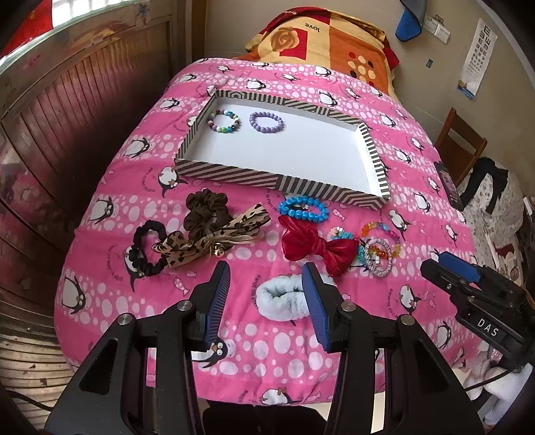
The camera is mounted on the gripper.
<question>Do you think the brown scrunchie at <205, 204> is narrow enough for the gripper fingers if they open to 4 cm? Write 1 for yes and 0 for no.</question>
<answer>0</answer>
<question>Which 3D move takes the brown scrunchie at <205, 204> to the striped tray at <188, 168>, stated as camera left/right, up/down and forward/back distances? Measure in cm.</question>
<answer>3.1 cm to the left, 5.2 cm up, 1.4 cm forward</answer>
